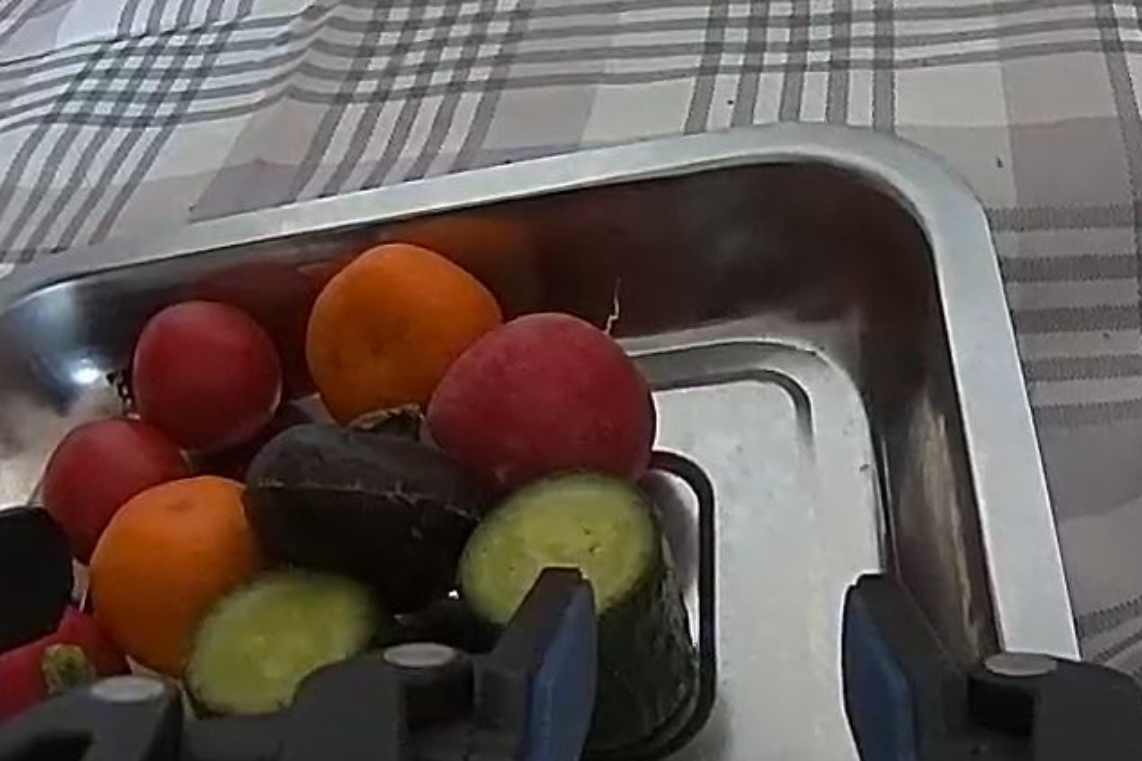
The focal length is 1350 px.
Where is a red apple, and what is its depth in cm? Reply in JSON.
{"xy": [545, 396], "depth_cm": 24.2}
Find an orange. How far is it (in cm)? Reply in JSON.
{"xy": [175, 551], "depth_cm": 23.2}
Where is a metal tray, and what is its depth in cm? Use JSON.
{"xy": [804, 290], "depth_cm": 28.3}
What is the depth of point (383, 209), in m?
0.295
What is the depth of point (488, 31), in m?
0.365
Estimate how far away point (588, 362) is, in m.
0.247
